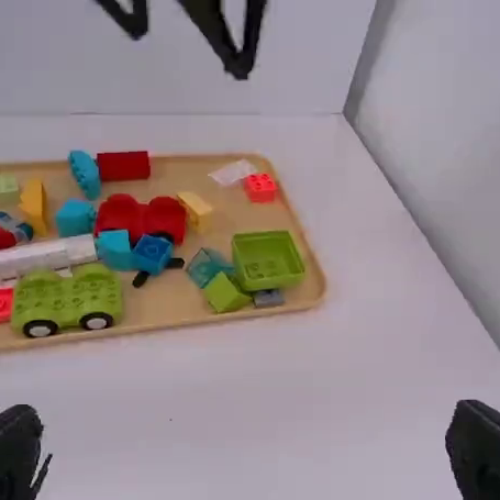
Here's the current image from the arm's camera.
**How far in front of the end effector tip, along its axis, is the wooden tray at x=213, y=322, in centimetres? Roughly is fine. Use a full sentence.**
The remaining forward travel before the fingers are even with the wooden tray at x=213, y=322 is 29 centimetres.

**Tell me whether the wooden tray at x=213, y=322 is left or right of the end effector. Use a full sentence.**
Relative to my fingers, the wooden tray at x=213, y=322 is on my left.

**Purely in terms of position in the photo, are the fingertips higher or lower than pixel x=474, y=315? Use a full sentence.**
In the photo, the fingertips appear lower than pixel x=474, y=315.

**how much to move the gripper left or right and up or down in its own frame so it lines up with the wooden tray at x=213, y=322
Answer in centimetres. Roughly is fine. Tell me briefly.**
It's 3 centimetres left and 16 centimetres down.

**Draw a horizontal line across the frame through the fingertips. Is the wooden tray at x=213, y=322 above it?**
Yes.

